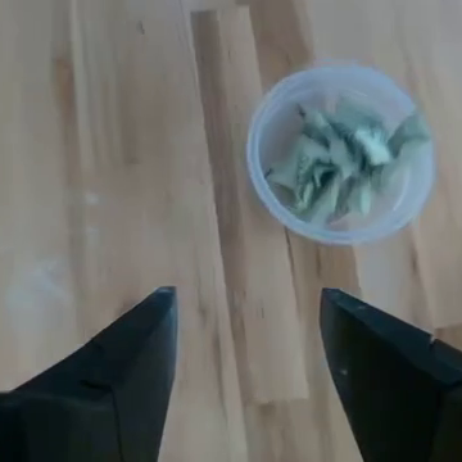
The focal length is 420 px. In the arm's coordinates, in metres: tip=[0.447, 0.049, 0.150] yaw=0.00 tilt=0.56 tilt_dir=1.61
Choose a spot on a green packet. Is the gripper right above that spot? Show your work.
Green packet: at (349, 158)
Where the gripper would land: (234, 312)
Gap right in the image ≈ 0.070 m
Gap up in the image ≈ 0.092 m
Image right, in the arm's axes = (cos(yaw), sin(yaw)) = (cos(0.00), sin(0.00)) = (1.000, 0.000)
Image up, in the arm's axes = (-sin(yaw), cos(yaw)) = (0.000, 1.000)
Move = gap right × image right + gap up × image up = 0.070 × (1.000, 0.000) + 0.092 × (0.000, 1.000) = (0.070, 0.092) m
Goal = tip + move = (0.447, 0.049) + (0.070, 0.092) = (0.517, 0.141) m
Distance to move = √(0.070² + 0.092²) = 0.116 m
Lined up (within 0.02 m)? 0.116 ≥ 0.02, so no
